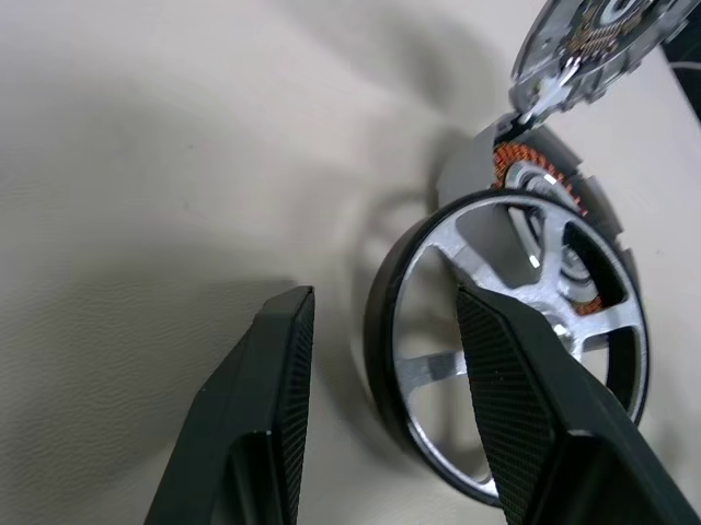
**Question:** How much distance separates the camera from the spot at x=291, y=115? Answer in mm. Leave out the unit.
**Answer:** 136

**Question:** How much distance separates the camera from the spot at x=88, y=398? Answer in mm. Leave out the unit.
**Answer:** 80

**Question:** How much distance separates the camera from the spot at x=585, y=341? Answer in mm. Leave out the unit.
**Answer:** 132

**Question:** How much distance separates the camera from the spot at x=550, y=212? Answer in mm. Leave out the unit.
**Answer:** 122

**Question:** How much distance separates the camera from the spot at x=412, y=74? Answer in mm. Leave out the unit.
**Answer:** 186

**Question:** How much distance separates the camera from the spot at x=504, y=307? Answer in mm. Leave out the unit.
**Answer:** 84

